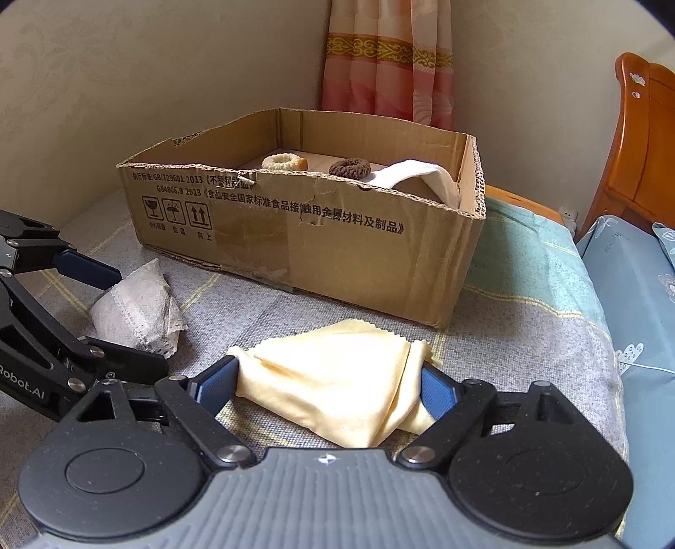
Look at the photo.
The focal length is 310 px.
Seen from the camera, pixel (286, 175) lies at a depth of fifteen centimetres.
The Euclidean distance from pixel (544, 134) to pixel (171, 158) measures one hundred eighteen centimetres.
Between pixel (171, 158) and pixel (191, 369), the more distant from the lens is pixel (171, 158).
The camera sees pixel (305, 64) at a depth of sixty-four centimetres.
